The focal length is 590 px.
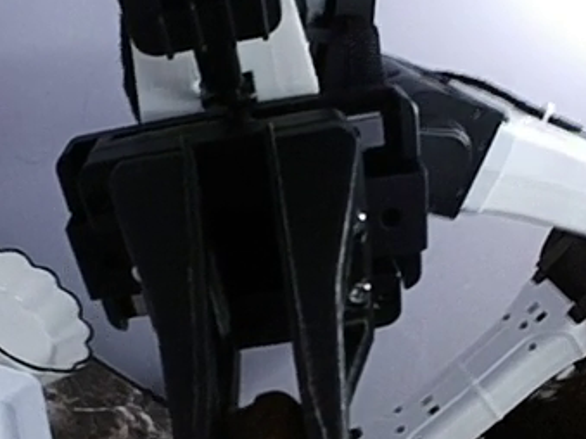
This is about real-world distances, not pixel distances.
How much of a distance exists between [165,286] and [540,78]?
1.899 feet

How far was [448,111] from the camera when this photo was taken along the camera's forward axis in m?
0.25

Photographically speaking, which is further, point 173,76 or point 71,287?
point 71,287

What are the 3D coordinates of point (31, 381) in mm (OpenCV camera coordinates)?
(-189, 120, 394)

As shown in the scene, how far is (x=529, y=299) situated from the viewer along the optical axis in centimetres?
42.7

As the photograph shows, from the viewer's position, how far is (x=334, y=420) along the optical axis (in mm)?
96

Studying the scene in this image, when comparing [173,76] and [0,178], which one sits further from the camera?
[0,178]

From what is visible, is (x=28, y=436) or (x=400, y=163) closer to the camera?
(x=400, y=163)

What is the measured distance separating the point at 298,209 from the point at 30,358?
1.352 feet

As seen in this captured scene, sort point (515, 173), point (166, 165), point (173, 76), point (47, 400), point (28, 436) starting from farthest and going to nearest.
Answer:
point (47, 400), point (28, 436), point (515, 173), point (173, 76), point (166, 165)

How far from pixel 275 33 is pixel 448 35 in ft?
1.50

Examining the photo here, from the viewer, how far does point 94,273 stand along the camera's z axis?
0.17m

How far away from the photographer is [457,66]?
57.0 centimetres

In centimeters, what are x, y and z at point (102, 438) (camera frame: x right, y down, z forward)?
(-15.6, 18.6, 45.9)

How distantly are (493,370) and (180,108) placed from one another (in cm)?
33.9

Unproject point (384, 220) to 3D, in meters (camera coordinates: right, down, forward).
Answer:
(0.027, 0.000, 0.175)

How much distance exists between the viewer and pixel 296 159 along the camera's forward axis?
0.14m

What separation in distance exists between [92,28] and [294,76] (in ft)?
1.34

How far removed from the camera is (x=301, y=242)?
0.394 feet

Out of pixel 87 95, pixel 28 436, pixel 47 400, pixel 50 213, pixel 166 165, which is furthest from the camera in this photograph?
pixel 50 213

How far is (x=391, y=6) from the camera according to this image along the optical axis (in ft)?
1.76

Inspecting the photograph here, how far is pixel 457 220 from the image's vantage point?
0.64m

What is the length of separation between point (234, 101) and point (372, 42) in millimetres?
90
